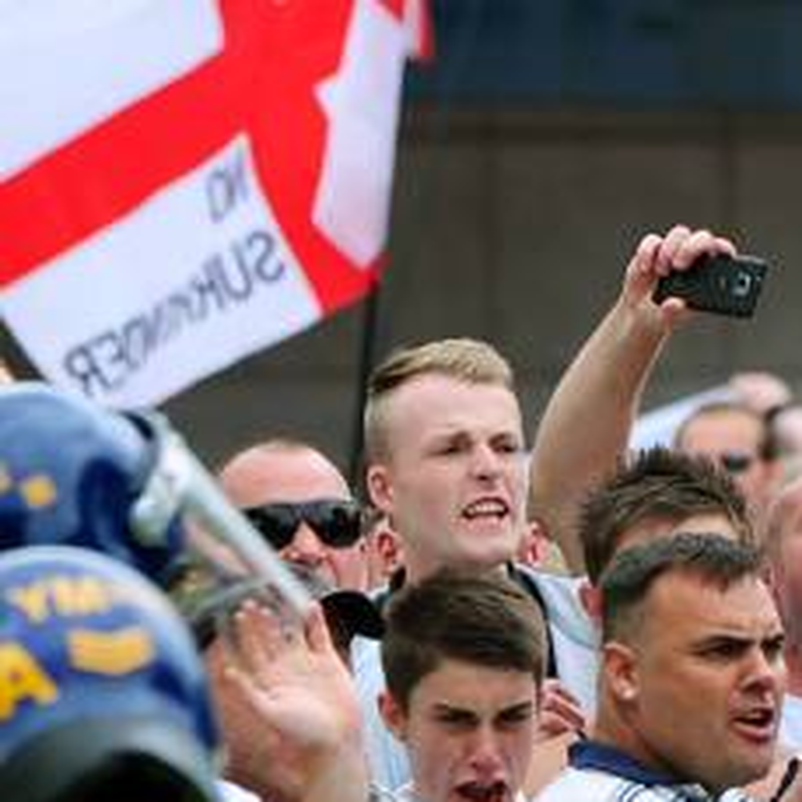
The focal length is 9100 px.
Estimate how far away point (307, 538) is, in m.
17.250
